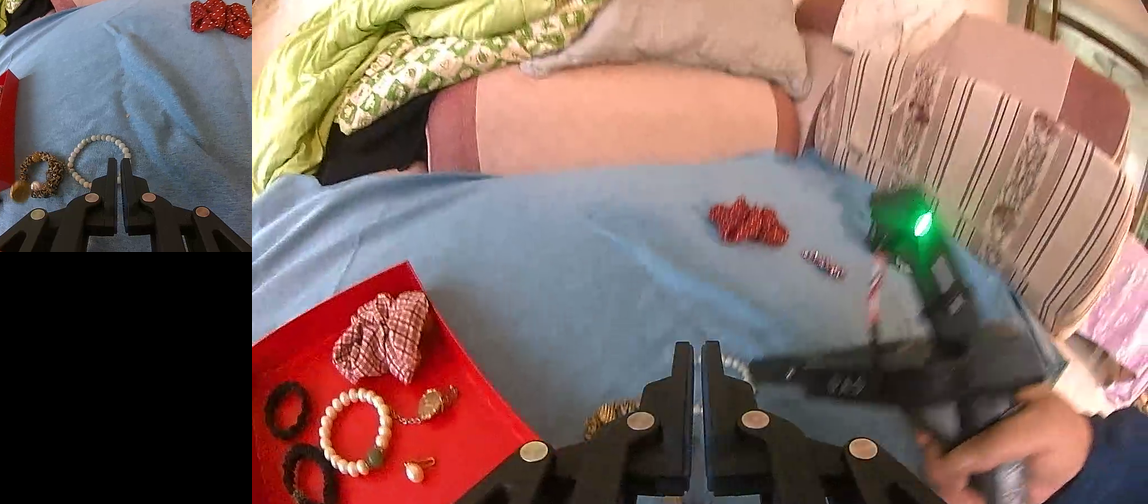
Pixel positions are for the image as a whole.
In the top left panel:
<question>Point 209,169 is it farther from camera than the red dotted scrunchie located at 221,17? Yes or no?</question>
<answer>No</answer>
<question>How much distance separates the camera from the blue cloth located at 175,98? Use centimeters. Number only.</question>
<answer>16.4</answer>
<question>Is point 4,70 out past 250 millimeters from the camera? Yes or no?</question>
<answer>Yes</answer>
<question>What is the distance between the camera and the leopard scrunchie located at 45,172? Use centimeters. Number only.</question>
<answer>17.5</answer>
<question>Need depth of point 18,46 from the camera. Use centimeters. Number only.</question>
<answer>41.6</answer>
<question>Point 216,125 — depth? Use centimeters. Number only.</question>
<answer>13.8</answer>
